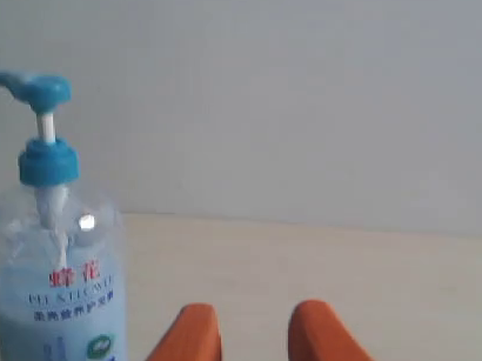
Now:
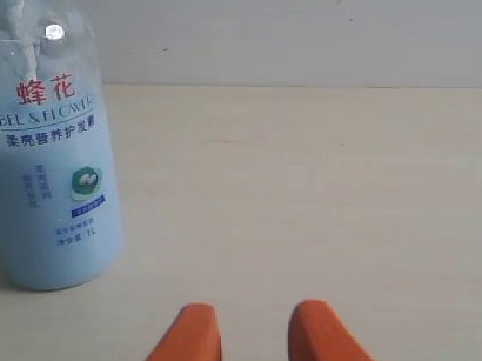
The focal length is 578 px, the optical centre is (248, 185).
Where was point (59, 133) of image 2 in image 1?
[81, 309]
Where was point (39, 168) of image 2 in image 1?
[59, 339]
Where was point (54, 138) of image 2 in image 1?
[77, 313]
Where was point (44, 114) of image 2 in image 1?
[70, 294]
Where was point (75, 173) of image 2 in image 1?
[91, 341]
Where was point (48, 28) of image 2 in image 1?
[82, 219]
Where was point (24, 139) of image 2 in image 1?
[49, 315]
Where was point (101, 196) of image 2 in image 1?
[112, 359]
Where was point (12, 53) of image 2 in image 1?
[49, 245]
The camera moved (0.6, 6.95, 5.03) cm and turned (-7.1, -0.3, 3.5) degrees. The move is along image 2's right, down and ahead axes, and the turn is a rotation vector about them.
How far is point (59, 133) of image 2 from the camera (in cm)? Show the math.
In image 1: (81, 309)
Lens distortion: small
With the camera's turn undone = (81, 309) rotated by (7.1, 0.3, -3.5) degrees = (93, 245)
Disparity in y = 245 - 133 = 112 px
Pixels from centre = 245 - 185 = 60 px
Depth = (focal length * move down - pixels from centre * move ahead) / disparity = (578 * 6.95 - 60 * 5.03) / 112 = (4017.1 - 301.8) / 112 = 3715.3 / 112 = 33.2 cm
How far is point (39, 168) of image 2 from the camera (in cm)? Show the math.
In image 1: (59, 339)
Lens distortion: small
With the camera's turn undone = (59, 339) rotated by (7.1, 0.3, -3.5) degrees = (74, 275)
Disparity in y = 275 - 168 = 107 px
Pixels from centre = 275 - 185 = 90 px
Depth = (focal length * move down - pixels from centre * move ahead) / disparity = (578 * 6.95 - 90 * 5.03) / 107 = (4017.1 - 452.7) / 107 = 3564.4 / 107 = 33.3 cm
